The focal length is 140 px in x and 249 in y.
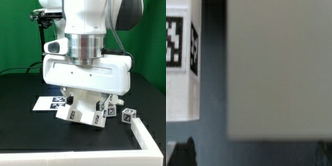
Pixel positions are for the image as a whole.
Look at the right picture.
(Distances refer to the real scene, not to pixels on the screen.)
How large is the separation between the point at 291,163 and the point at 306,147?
0.02 m

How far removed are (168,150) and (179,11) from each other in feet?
0.19

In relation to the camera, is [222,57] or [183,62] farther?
[222,57]

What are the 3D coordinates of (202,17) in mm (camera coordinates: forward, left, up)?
(144, 47, 37)

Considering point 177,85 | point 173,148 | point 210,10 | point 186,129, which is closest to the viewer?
point 173,148

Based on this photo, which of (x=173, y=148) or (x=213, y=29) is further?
(x=213, y=29)

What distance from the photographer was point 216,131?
170mm

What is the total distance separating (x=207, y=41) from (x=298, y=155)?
0.426ft

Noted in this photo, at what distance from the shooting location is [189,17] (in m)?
0.10

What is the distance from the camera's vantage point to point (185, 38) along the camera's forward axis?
3.99 inches

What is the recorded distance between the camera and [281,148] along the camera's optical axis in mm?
175

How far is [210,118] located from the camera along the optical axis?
167 millimetres

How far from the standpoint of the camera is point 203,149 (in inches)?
6.90

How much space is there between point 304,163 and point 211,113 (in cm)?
11.7

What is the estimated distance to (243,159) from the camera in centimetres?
17.8

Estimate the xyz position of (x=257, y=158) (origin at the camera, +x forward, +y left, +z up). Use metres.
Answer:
(0.178, -0.010, -0.052)

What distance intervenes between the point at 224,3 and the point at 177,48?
5.8 cm

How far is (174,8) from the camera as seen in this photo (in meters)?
0.10

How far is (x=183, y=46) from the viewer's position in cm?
10.1

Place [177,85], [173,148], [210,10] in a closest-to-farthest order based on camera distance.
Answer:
[173,148] → [177,85] → [210,10]

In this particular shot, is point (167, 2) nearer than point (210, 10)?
Yes

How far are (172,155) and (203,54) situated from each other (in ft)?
0.30

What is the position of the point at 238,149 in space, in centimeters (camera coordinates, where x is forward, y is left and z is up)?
(17.5, 1.3, -4.5)
